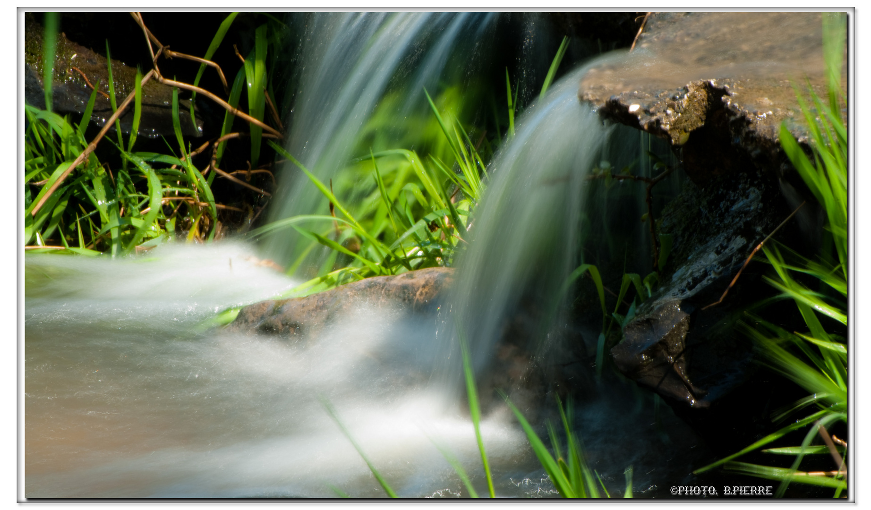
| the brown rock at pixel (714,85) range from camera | 0.755 m. |
